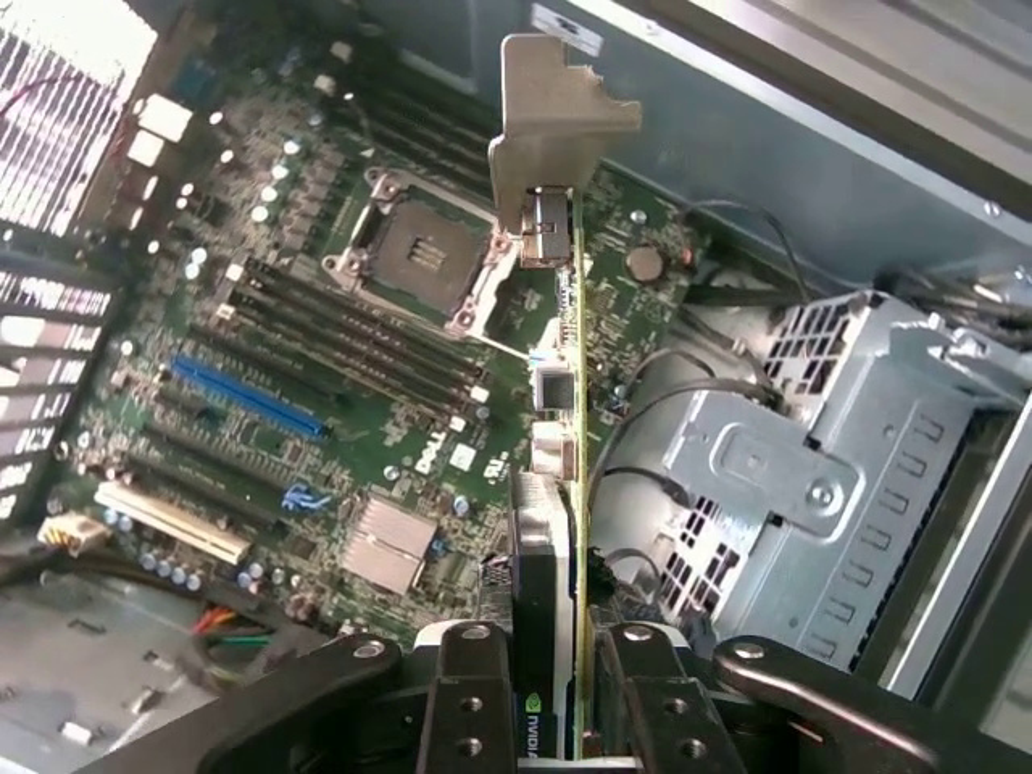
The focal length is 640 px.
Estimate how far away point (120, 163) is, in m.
0.329
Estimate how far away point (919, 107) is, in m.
0.396
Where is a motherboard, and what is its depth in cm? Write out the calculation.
Pixel: (324, 386)
Endpoints: (226, 582), (477, 104)
Size in pixels = sqrt((477 - 226)^2 + (582 - 104)^2) = 540 px
Real size: about 30.8 cm
Depth = focal length * real size / size in pixels = 640 * 30.8 / 540 = 36.5 cm
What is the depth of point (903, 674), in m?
0.228
